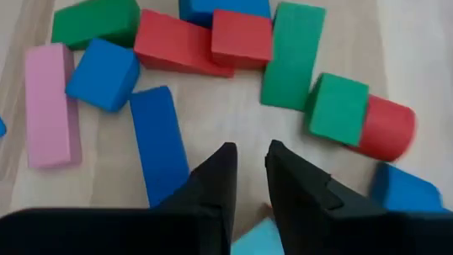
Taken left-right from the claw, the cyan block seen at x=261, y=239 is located 0.7 centimetres right.
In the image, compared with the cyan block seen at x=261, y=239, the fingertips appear higher.
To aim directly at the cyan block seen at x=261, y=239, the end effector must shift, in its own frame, down.
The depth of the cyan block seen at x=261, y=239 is 14.4 centimetres.
